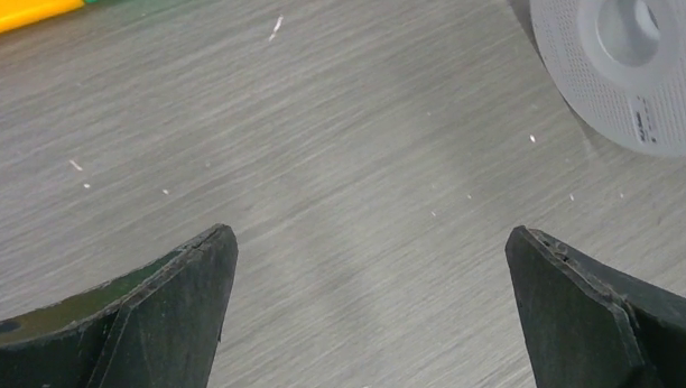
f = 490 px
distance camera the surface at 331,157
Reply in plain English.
In this image, the depth of the surface at 331,157 is roughly 39.6 cm.
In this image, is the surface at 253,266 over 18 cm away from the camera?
Yep.
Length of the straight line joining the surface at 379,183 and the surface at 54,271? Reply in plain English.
The actual distance between the surface at 379,183 and the surface at 54,271 is close to 24.6 cm.
